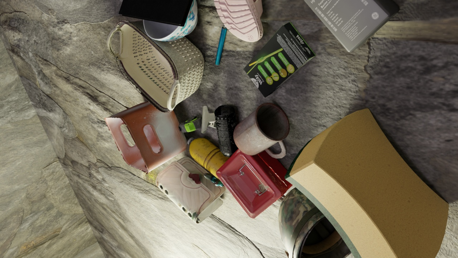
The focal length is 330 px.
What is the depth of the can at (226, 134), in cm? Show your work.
Endpoints: (223, 104), (229, 157)
Real span: about 13.8 cm
Apparent span = sqrt((229 - 223)^2 + (157 - 104)^2) = 53 px
Depth = focal length * real span / apparent span = 330 * 13.8 / 53 = 85.9 cm
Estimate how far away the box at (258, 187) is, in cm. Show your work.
Endpoints: (235, 151), (276, 201)
Real span: about 16.3 cm
Apparent span = sqrt((276 - 235)^2 + (201 - 151)^2) = 65 px
Depth = focal length * real span / apparent span = 330 * 16.3 / 65 = 82.8 cm
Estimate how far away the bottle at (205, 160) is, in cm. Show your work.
Endpoints: (188, 139), (221, 166)
Real span: about 12.3 cm
Apparent span = sqrt((221 - 188)^2 + (166 - 139)^2) = 43 px
Depth = focal length * real span / apparent span = 330 * 12.3 / 43 = 94.4 cm
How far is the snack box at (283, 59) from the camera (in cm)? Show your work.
Endpoints: (252, 81), (302, 37)
Real span: about 13.7 cm
Apparent span = sqrt((302 - 252)^2 + (81 - 37)^2) = 67 px
Depth = focal length * real span / apparent span = 330 * 13.7 / 67 = 67.5 cm
